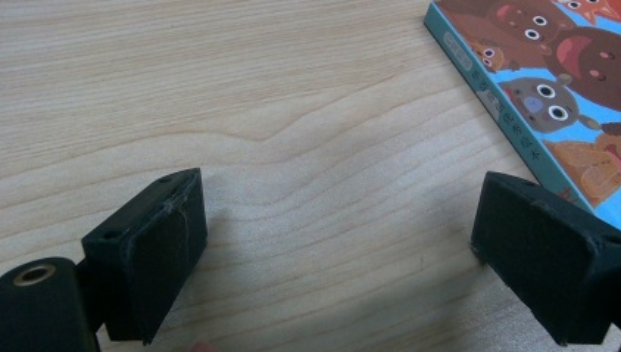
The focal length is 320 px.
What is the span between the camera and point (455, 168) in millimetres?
110

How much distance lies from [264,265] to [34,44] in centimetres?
13.9

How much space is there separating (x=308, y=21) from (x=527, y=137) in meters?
0.100

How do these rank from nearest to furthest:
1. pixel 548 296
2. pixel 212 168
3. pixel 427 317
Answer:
pixel 548 296 → pixel 427 317 → pixel 212 168

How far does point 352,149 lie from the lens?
11.3 centimetres

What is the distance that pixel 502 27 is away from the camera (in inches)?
5.01

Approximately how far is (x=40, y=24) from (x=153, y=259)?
0.472 ft

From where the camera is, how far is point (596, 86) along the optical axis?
11.4 cm

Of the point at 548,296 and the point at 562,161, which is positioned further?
the point at 562,161

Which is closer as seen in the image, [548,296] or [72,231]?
[548,296]

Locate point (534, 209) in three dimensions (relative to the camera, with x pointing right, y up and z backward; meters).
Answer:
(0.048, -0.007, -0.068)

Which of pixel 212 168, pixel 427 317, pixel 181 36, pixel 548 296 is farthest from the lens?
pixel 181 36

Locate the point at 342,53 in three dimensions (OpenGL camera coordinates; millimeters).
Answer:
(13, 51, -134)

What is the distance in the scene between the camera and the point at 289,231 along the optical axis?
100 mm

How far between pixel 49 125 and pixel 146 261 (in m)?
0.091

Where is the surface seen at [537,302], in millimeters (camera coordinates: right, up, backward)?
(49, -27, -68)

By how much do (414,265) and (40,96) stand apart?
15.0 cm

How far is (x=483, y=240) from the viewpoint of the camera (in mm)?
89

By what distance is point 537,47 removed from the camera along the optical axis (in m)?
0.122

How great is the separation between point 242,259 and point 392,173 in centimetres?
5.7

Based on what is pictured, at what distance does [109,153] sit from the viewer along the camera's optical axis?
0.366 feet

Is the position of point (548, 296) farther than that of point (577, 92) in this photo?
No

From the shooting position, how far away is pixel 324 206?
10.3 centimetres
